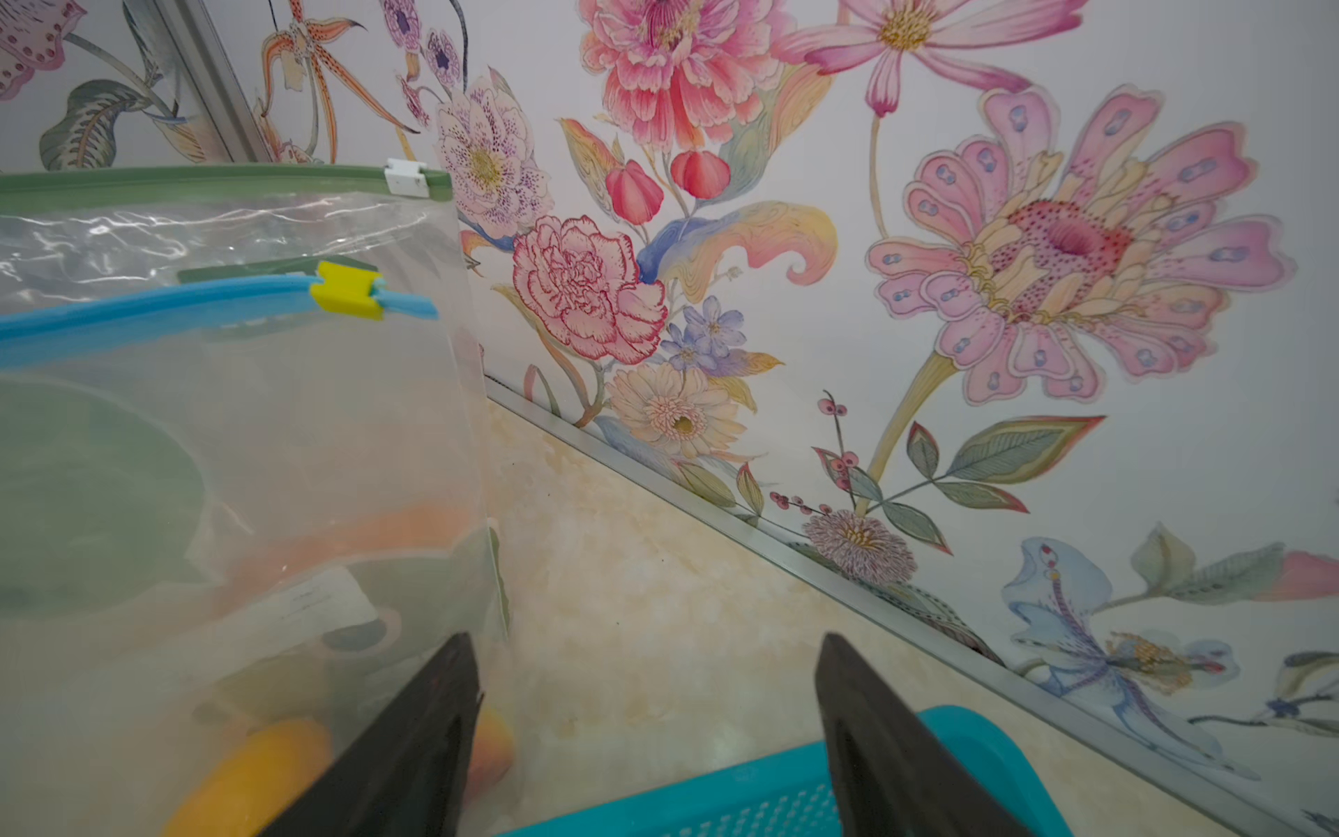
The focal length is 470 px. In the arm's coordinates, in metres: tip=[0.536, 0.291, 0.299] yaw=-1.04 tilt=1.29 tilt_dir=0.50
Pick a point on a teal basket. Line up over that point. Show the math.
Teal basket: at (769, 797)
Going straight down, the gripper lands at: (616, 819)
Offset right in the picture ≈ 0.071 m
Offset up in the picture ≈ 0.009 m
Picture right, in the arm's axes = (cos(yaw), sin(yaw)) = (cos(-1.04), sin(-1.04)) = (0.506, -0.862)
Picture up, in the arm's axes = (-sin(yaw), cos(yaw)) = (0.862, 0.506)
Move = offset right · picture right + offset up · picture up = 0.071 · (0.506, -0.862) + 0.009 · (0.862, 0.506) = (0.044, -0.057) m
Goal = tip + move = (0.536, 0.291) + (0.044, -0.057) = (0.580, 0.234) m
Distance to move = √(0.044² + (-0.057)²) = 0.072 m
Lined up already (within 0.02 m)? 0.072 ≥ 0.02, so no
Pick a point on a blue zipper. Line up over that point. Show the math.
Blue zipper: at (146, 315)
Going straight down, the gripper lands at: (616, 819)
Offset right in the picture ≈ -0.169 m
Offset up in the picture ≈ 0.092 m
Picture right, in the arm's axes = (cos(yaw), sin(yaw)) = (cos(-1.04), sin(-1.04)) = (0.506, -0.862)
Picture up, in the arm's axes = (-sin(yaw), cos(yaw)) = (0.862, 0.506)
Move = offset right · picture right + offset up · picture up = -0.169 · (0.506, -0.862) + 0.092 · (0.862, 0.506) = (-0.006, 0.192) m
Goal = tip + move = (0.536, 0.291) + (-0.006, 0.192) = (0.530, 0.483) m
Distance to move = √((-0.006)² + 0.192²) = 0.192 m
Lined up already (within 0.02 m)? 0.192 ≥ 0.02, so no
